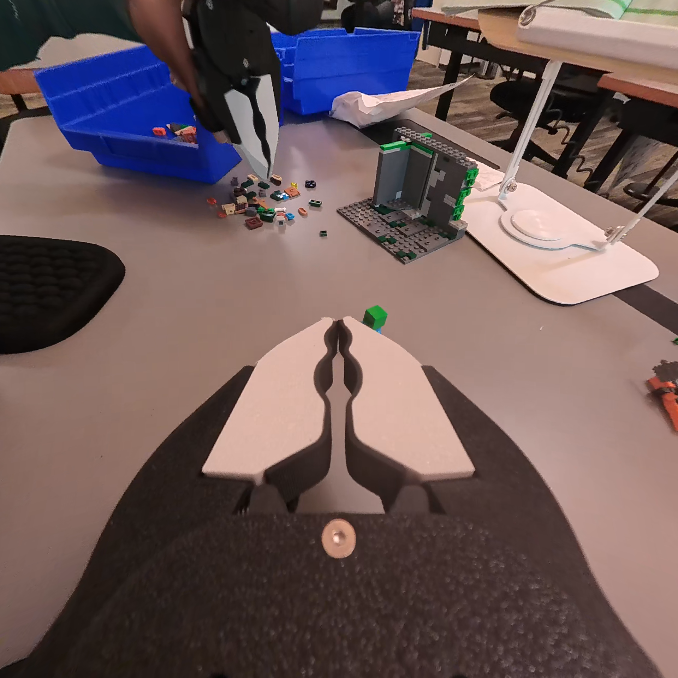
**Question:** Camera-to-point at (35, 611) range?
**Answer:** 13.7 cm.

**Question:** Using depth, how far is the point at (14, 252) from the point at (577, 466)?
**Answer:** 49.3 cm.

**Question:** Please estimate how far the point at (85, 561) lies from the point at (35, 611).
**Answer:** 2.3 cm.

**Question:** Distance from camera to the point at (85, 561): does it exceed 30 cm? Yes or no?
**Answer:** No.

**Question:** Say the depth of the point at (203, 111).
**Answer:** 28.1 cm.

